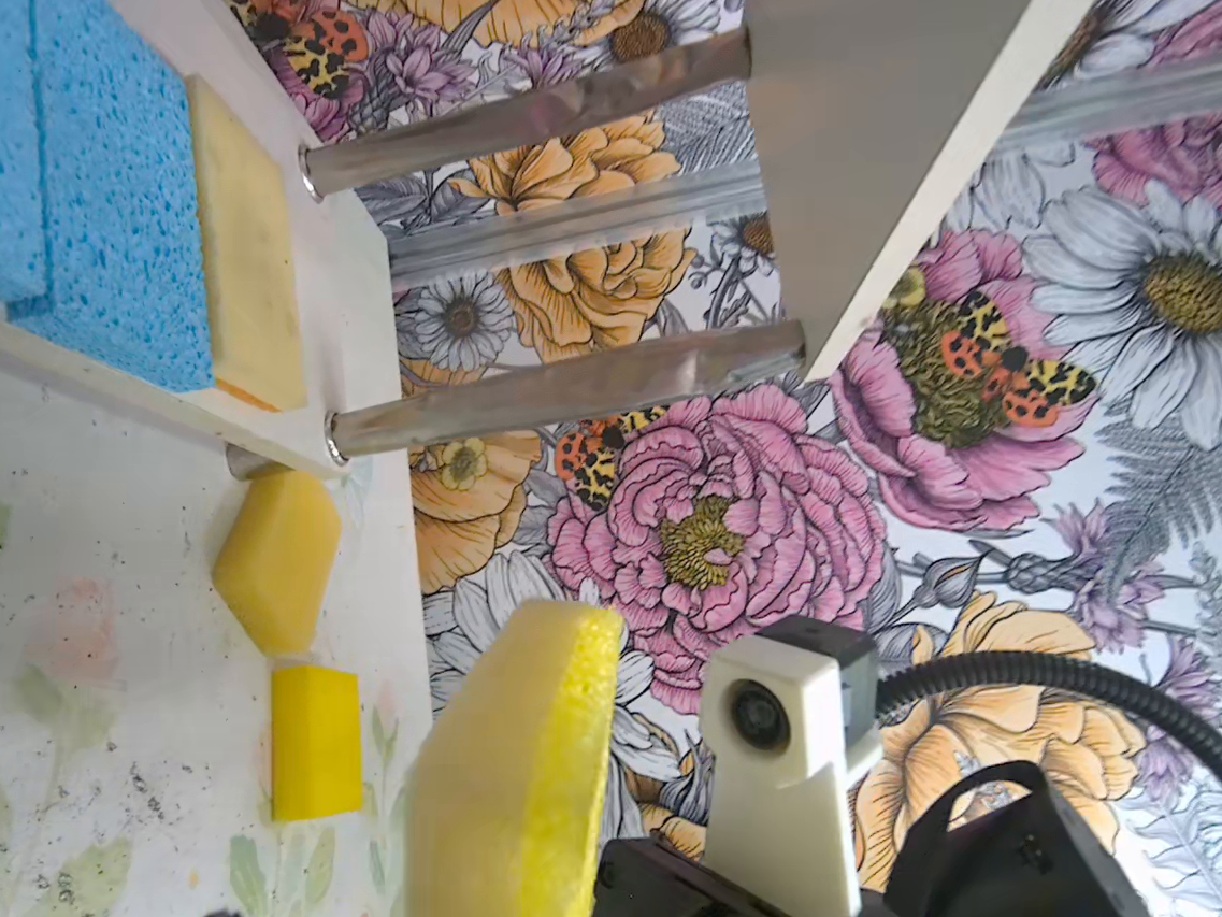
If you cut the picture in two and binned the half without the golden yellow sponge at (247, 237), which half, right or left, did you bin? Right
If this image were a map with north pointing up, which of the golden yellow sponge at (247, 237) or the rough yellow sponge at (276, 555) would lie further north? The golden yellow sponge
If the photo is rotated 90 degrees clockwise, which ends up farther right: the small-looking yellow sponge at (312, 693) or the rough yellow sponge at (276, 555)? The rough yellow sponge
